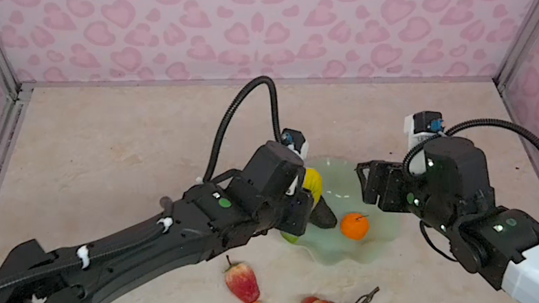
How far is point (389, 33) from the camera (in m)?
1.173
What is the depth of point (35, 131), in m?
1.167
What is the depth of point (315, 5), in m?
1.117
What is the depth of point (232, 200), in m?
0.631
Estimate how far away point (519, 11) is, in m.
1.123
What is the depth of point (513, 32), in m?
1.169
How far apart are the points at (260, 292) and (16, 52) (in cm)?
78.1
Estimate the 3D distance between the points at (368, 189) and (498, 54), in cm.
70.0
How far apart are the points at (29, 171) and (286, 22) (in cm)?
64.0
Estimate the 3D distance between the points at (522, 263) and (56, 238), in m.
0.774
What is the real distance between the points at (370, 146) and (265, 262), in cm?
36.6
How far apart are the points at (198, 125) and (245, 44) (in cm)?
21.6
